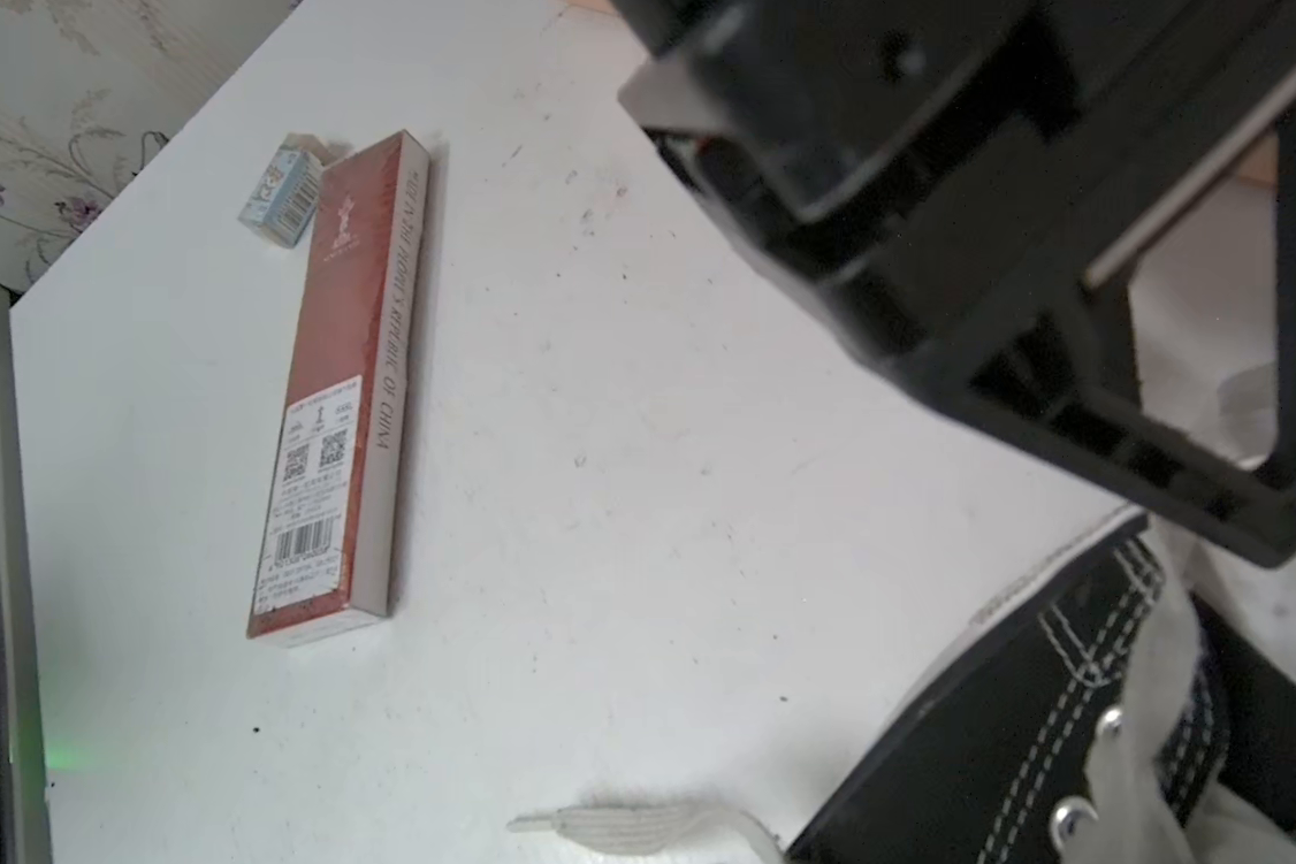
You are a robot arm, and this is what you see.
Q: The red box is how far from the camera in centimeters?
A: 25.8
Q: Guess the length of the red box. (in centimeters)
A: 19.1
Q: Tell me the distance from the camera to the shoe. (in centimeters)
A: 11.7
